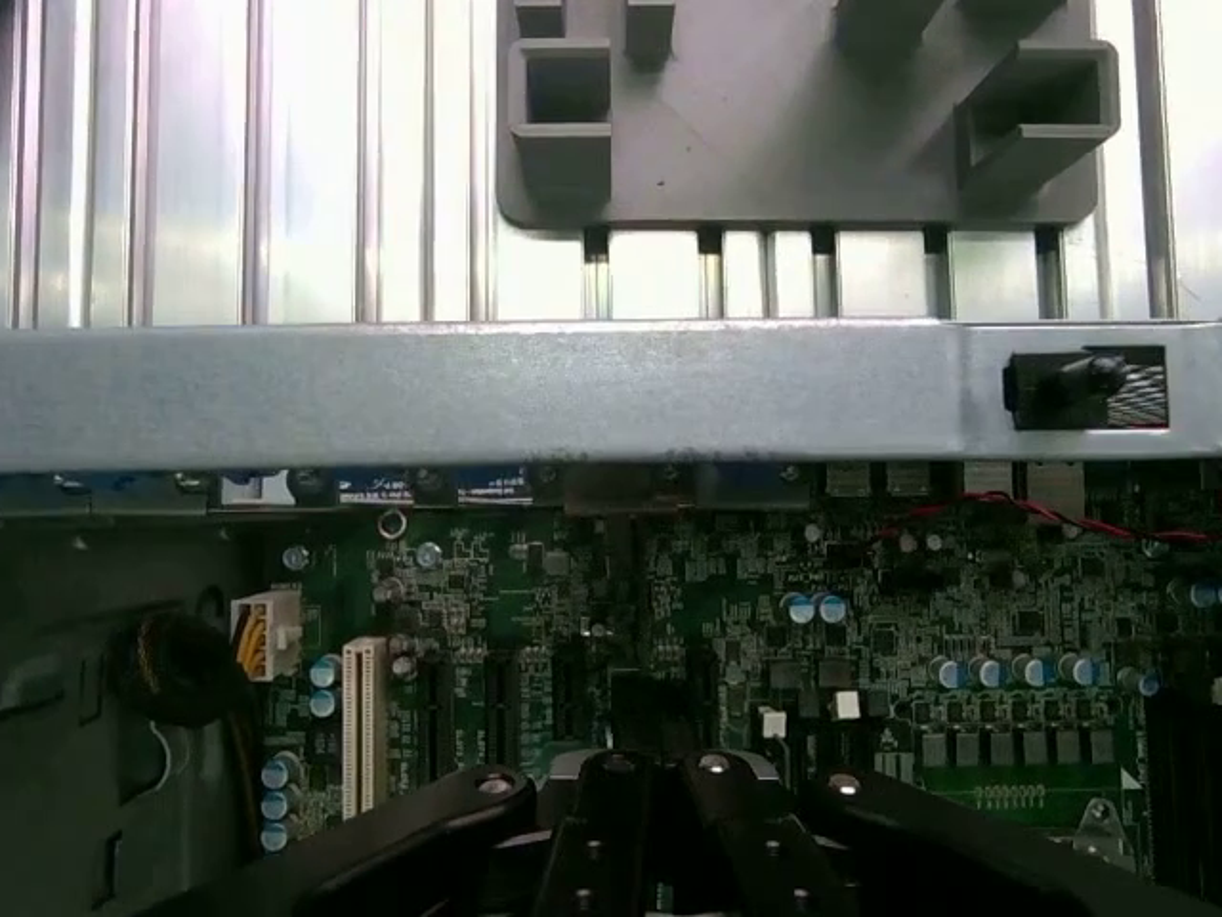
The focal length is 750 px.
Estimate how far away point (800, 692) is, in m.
0.219
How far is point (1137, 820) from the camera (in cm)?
23.0
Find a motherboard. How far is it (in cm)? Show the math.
Position in the image: (957, 648)
Edges: (299, 666), (1160, 688)
Size in pixels = sqrt((1160 - 299)**2 + (688 - 666)**2) = 861 px
True size ~ 26.3 cm
Distance = focal length * true size / size in pixels = 750 * 26.3 / 861 = 22.9 cm
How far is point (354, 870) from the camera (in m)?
0.080
